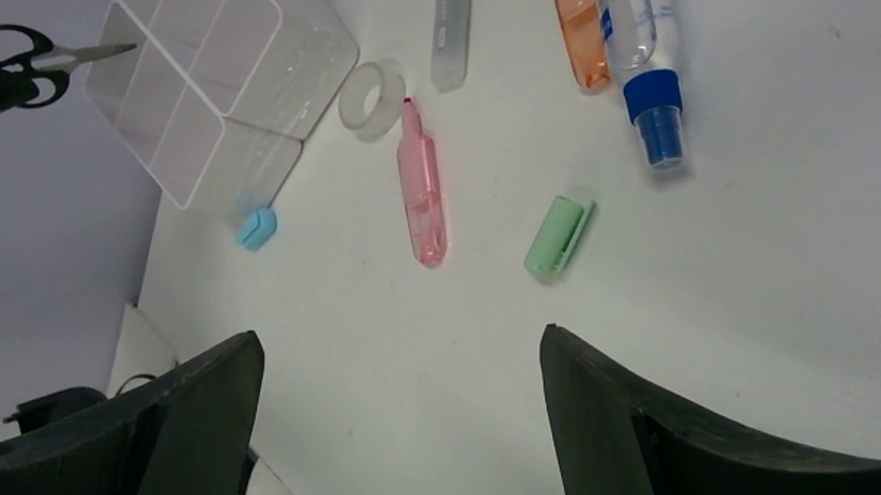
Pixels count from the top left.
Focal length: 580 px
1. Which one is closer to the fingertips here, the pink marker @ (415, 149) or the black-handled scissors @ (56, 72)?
pink marker
